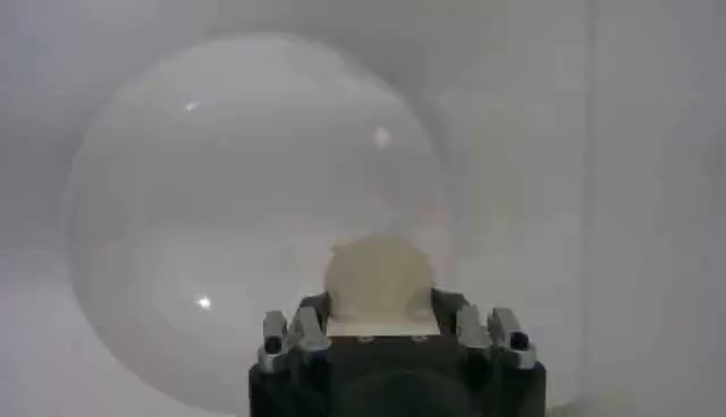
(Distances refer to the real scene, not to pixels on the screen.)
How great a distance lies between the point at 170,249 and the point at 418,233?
219 millimetres

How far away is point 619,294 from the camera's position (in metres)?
0.442

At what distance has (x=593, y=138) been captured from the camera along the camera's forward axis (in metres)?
0.424

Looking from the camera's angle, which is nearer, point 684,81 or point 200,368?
point 200,368

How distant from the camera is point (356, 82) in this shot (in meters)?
0.317

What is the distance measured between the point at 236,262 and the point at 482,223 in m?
0.246

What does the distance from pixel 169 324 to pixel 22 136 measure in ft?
0.589

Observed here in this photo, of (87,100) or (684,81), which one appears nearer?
(87,100)

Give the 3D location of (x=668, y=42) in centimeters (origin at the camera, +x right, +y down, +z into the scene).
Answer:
(36.8, -20.8, 44.4)

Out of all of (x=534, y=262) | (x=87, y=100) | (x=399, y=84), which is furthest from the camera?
(x=534, y=262)

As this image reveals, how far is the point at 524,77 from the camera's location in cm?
39.7

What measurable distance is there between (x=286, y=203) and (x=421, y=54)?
0.643ft

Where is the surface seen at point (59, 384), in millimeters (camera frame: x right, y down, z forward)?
(-239, 133, 286)

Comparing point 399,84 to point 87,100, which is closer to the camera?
point 87,100

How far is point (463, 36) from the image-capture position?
37.5 centimetres

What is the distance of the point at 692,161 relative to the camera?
18.17 inches

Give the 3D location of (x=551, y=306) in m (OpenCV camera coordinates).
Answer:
(0.212, 0.105, 0.419)

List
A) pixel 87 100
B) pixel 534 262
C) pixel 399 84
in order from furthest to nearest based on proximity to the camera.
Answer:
pixel 534 262
pixel 399 84
pixel 87 100

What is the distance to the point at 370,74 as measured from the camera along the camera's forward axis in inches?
13.64

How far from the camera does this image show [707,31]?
18.02 inches

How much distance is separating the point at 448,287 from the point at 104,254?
0.997ft

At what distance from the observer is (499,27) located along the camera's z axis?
386 millimetres

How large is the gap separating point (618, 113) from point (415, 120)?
269 millimetres
